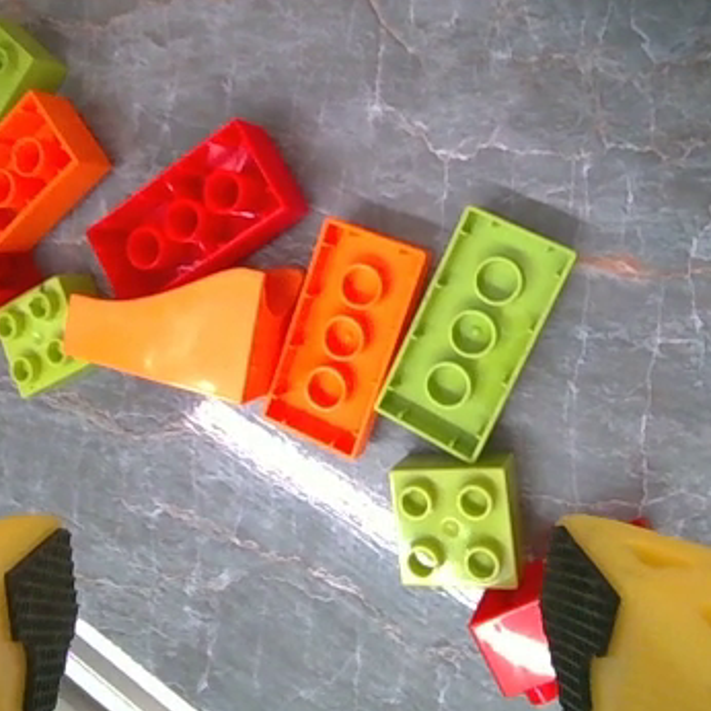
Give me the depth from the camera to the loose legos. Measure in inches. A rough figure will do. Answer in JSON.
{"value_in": 9}

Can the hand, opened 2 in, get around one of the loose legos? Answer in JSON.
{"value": true}

